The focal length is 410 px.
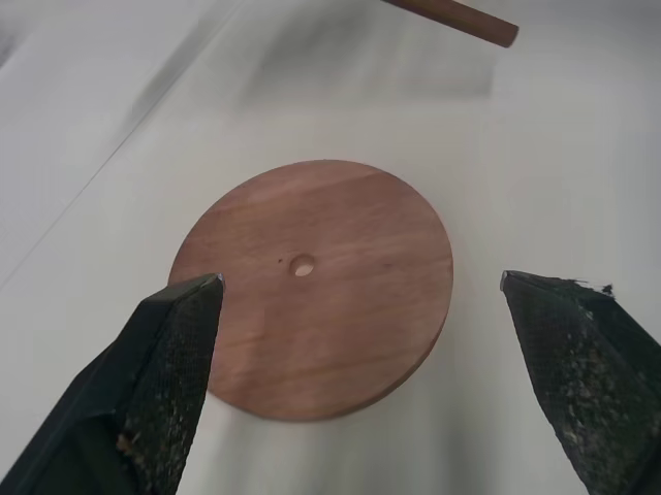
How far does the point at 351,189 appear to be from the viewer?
0.22m

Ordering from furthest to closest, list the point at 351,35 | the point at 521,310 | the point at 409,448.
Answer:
the point at 351,35
the point at 409,448
the point at 521,310

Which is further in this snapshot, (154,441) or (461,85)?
(461,85)

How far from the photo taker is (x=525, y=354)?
9.1cm

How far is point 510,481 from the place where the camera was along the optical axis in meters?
0.14

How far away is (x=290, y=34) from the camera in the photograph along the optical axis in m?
0.34

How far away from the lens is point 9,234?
0.920 feet

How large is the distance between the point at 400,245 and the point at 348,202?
0.125ft

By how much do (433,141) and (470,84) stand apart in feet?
0.18

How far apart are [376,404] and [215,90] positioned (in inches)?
10.55

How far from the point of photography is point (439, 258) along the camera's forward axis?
0.18 metres

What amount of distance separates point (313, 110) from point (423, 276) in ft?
0.50

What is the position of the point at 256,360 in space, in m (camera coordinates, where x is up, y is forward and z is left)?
(-0.048, 0.175, 0.032)

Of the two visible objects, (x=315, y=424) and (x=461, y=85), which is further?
(x=461, y=85)

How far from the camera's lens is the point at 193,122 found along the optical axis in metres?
0.30

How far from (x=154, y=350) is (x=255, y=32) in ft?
1.18

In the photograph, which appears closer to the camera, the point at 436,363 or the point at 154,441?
the point at 154,441

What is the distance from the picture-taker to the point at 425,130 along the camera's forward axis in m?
0.24

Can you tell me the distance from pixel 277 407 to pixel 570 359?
0.12 metres

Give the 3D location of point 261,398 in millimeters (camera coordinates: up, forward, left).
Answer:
(-61, 166, 28)

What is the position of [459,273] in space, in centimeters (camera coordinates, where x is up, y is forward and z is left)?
(-1.1, 19.0, -6.0)

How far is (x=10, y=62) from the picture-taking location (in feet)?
1.42

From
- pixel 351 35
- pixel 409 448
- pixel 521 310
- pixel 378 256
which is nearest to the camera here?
pixel 521 310
